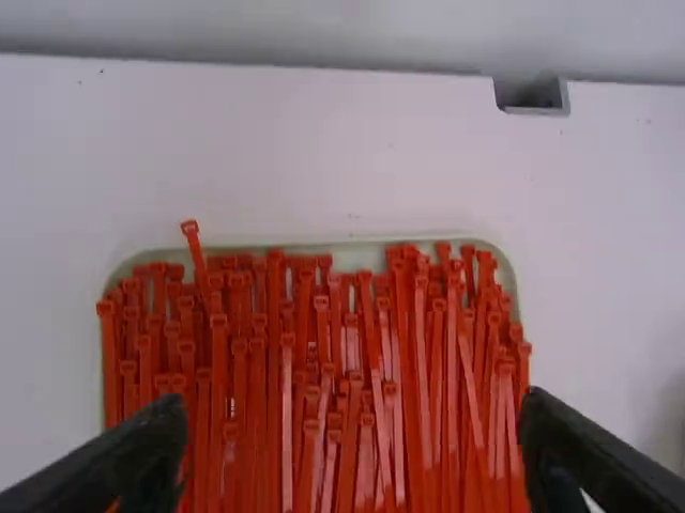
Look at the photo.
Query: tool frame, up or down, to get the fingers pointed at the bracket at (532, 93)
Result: up
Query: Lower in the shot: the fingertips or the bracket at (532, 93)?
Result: the fingertips
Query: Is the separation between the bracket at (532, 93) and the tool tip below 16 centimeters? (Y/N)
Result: N
